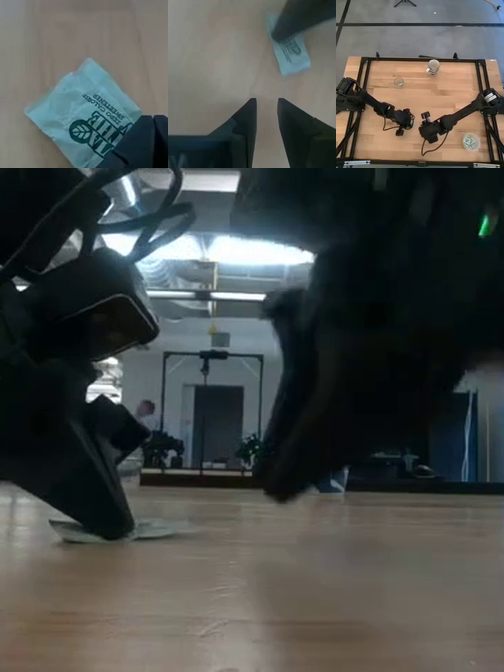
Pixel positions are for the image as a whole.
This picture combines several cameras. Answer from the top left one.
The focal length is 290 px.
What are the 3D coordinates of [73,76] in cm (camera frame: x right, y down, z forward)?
(-0.4, -0.3, 10.5)

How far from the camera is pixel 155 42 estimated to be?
0.114 meters

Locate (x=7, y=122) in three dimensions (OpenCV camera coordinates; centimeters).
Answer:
(-2.4, 1.2, 9.8)

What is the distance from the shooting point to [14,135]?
0.317 ft

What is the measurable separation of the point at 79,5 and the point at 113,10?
0.014m

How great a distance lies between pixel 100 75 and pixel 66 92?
14 millimetres

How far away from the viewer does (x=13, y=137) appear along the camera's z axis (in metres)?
0.096

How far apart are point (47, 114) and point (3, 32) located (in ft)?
0.113

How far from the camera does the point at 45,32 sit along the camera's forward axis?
111 millimetres

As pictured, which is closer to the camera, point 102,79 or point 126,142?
point 126,142

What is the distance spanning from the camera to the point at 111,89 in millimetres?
105

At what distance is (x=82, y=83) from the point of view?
10.4cm

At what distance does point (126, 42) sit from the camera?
0.113 metres

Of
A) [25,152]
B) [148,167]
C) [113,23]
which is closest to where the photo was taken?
[148,167]

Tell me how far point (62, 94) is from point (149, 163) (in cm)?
4.4

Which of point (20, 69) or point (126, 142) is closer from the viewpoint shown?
point (126, 142)

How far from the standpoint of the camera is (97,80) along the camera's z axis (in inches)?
4.15
